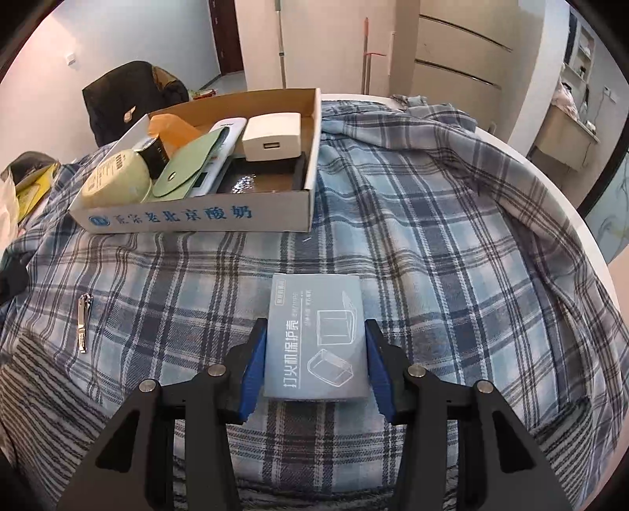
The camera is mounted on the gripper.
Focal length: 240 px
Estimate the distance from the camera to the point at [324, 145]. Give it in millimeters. About 229 millimeters
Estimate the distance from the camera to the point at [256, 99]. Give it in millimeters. About 233 millimeters
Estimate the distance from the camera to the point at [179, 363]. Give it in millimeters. About 117 millimeters
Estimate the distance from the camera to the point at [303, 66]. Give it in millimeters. About 1138 millimeters
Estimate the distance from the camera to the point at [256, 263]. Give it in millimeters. About 152 millimeters
